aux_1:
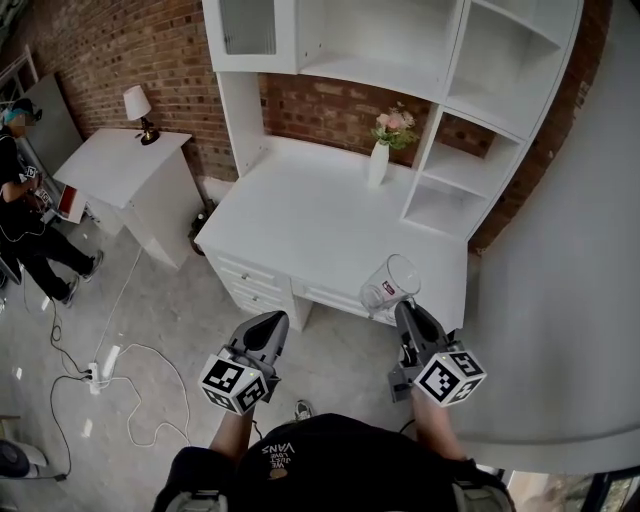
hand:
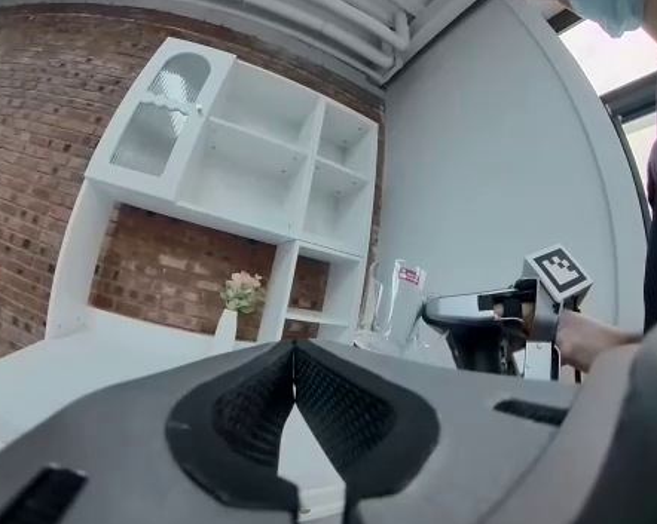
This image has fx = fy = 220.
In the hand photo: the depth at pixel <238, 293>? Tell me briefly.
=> Looking through the camera, pixel <238, 293> is about 75.8 cm away.
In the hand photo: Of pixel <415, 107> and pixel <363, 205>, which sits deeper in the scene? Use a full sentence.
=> From the camera's viewpoint, the farther of pixel <415, 107> and pixel <363, 205> is pixel <415, 107>.
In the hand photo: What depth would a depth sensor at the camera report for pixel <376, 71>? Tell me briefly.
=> The range from the camera to pixel <376, 71> is 121.9 cm.
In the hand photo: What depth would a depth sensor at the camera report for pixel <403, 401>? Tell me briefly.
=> The image puts pixel <403, 401> at a depth of 6.3 cm.
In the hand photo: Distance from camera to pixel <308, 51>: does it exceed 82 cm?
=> yes
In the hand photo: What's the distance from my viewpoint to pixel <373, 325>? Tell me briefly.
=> The camera sees pixel <373, 325> at a depth of 27.1 cm.
